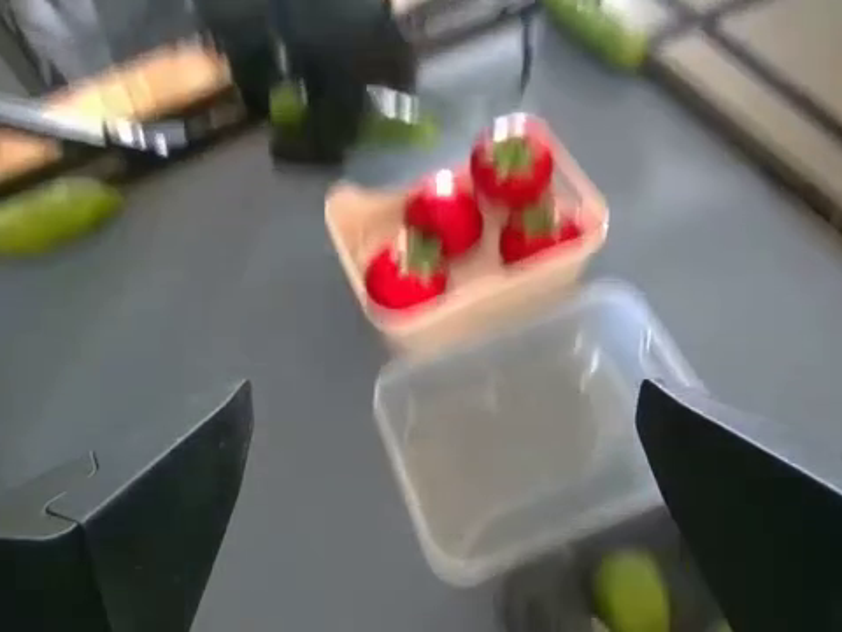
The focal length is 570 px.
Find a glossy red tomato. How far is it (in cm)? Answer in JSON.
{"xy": [441, 208], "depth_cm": 47.2}
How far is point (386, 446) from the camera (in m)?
0.45
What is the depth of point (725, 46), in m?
0.64
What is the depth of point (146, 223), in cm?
58.4
